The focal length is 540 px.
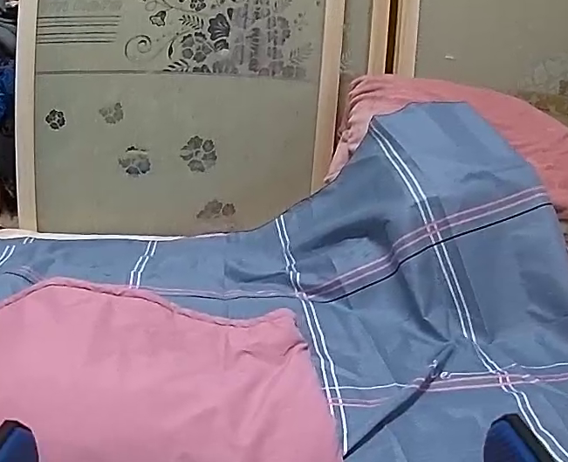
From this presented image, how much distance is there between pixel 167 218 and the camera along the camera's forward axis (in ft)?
4.520

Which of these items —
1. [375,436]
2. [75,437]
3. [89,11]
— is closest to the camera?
[75,437]

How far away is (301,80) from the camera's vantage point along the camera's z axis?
1349 millimetres

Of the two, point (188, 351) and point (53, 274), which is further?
point (53, 274)

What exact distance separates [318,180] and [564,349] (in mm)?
812

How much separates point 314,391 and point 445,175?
51.8 centimetres

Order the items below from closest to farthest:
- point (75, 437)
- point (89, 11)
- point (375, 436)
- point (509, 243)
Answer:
point (75, 437), point (375, 436), point (509, 243), point (89, 11)

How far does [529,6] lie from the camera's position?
143.5 centimetres

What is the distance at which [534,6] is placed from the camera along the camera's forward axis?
1.438 m

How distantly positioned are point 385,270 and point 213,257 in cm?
38.0

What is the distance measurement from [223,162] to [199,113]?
0.142 metres

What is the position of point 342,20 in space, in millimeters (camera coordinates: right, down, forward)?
(153, -546, 1314)

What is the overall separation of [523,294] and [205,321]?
1.806ft

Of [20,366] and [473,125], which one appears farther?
[473,125]

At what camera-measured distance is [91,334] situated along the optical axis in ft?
1.839

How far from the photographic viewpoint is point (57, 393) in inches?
18.19

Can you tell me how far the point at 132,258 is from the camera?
42.61 inches

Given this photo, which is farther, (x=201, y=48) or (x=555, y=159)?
(x=201, y=48)

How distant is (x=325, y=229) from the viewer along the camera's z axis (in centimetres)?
106.7

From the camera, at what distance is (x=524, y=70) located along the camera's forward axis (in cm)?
149.7

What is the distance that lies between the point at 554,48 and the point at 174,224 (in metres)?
1.291

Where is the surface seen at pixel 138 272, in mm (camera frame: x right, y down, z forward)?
(-279, 78, 1004)

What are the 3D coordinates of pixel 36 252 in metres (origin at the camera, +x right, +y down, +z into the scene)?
(-0.520, 0.040, 1.047)
